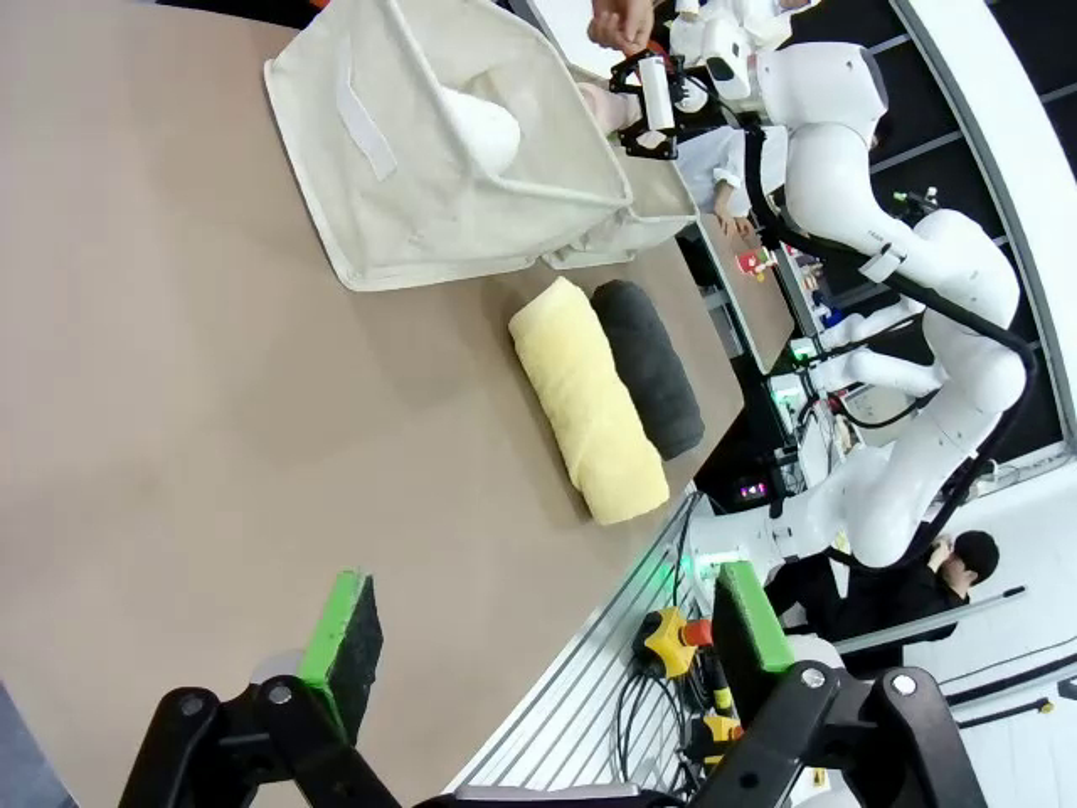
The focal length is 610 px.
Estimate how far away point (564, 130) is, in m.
0.59
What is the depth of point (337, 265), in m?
0.41
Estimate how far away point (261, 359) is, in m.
0.34
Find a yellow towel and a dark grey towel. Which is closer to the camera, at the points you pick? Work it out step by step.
Yellow towel: at (562, 349), depth ≈ 52.9 cm
Dark grey towel: at (648, 362), depth ≈ 66.2 cm
Comparison: 52.9 < 66.2
Answer: yellow towel
